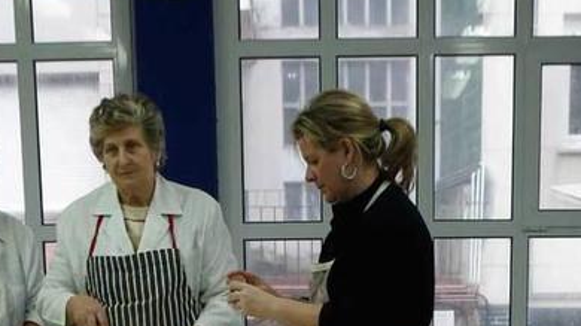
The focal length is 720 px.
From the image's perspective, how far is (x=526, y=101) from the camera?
10.4 ft

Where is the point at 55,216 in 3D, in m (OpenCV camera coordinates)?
(-1.09, 0.25, 3.37)

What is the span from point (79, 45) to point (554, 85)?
7.04 ft

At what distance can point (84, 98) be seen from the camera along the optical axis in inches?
132

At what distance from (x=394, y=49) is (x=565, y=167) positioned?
951 mm

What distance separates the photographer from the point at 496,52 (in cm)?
317

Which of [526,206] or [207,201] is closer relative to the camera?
[207,201]

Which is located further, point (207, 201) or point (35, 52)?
point (35, 52)

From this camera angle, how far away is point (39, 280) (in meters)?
2.43

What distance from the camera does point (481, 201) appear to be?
3252 mm

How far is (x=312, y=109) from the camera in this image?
5.64 feet

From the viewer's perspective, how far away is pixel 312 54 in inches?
127

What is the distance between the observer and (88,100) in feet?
11.0

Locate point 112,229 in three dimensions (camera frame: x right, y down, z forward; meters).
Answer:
(-0.52, 0.20, 2.13)

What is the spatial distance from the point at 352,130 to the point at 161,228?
733 millimetres

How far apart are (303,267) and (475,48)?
128 centimetres

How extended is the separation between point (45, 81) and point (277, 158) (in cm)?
112

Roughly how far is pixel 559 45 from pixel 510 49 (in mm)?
217

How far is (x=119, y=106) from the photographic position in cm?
203

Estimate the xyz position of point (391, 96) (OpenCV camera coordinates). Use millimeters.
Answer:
(463, -307, 3271)
